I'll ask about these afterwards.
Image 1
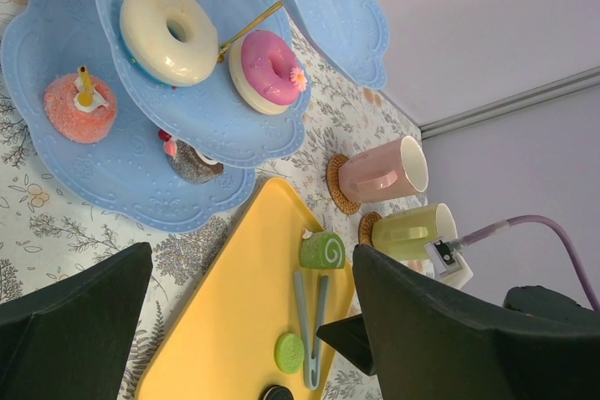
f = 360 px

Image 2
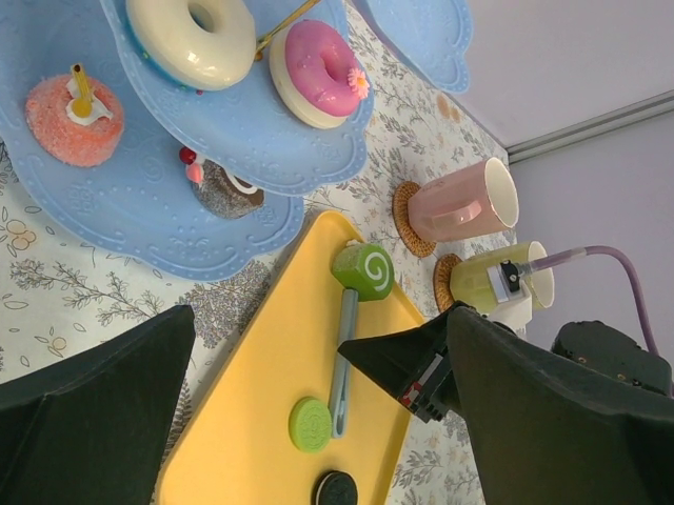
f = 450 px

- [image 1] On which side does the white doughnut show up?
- left
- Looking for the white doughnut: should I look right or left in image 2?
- left
